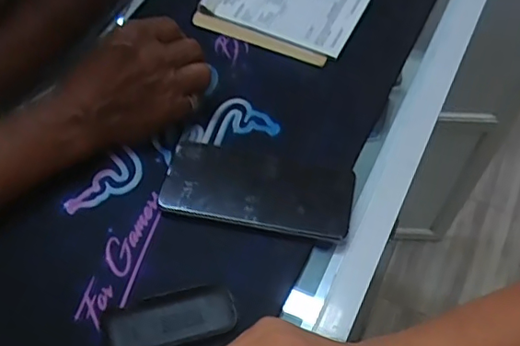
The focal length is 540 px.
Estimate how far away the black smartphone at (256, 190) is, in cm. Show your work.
Edges: (167, 173), (351, 208)
Actual size across the line of sight: about 17.0 cm
Size in the image = sqrt((351 - 167)^2 + (208 - 173)^2) = 187 px
Depth = focal length * actual size / size in the image = 540 * 17.0 / 187 = 49.1 cm
